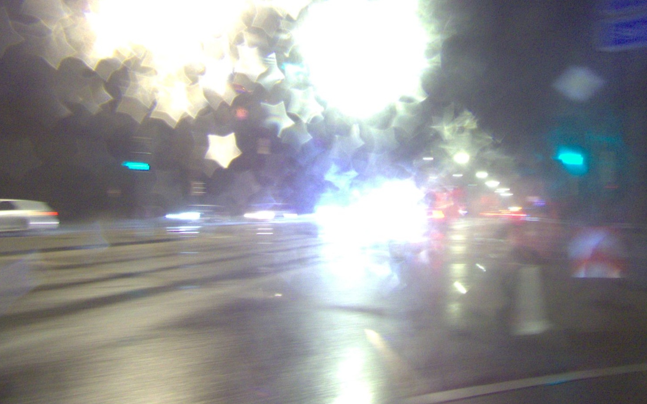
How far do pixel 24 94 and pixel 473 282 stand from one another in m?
39.2

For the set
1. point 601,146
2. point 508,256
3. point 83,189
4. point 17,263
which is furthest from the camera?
point 83,189

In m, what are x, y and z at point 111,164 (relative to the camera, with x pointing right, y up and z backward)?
(-19.59, 3.32, -39.67)

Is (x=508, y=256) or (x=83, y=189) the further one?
(x=83, y=189)

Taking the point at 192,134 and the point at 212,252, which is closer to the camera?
the point at 212,252

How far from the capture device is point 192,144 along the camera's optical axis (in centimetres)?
5323

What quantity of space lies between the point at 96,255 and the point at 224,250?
3194mm

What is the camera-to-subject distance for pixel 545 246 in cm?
702

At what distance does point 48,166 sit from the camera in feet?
119

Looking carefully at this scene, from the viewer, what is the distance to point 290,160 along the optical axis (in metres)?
69.9

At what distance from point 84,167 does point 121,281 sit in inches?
1521

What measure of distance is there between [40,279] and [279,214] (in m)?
28.3

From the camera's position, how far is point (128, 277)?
7.56m

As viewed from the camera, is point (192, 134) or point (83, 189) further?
point (192, 134)

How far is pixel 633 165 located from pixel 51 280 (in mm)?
10358

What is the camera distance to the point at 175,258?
1011 centimetres

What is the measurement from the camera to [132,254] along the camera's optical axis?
1057 centimetres

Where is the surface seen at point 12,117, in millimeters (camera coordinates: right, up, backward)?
(-24681, 6391, -33849)

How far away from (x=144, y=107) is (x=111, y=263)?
25.2 feet

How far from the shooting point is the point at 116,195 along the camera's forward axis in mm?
38603

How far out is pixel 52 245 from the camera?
11339mm

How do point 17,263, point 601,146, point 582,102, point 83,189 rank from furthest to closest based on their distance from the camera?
point 83,189, point 601,146, point 582,102, point 17,263

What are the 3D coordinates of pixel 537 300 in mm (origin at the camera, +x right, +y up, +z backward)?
(3222, -1425, -6674)
